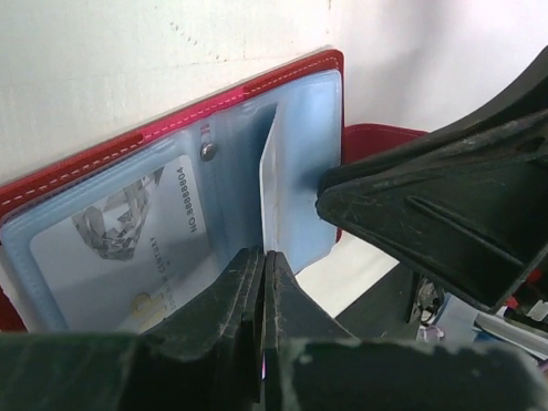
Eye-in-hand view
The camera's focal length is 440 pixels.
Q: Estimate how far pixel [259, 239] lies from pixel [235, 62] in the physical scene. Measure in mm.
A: Roughly 73 mm in a straight line.
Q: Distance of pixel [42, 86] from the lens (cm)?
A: Around 10.4 cm.
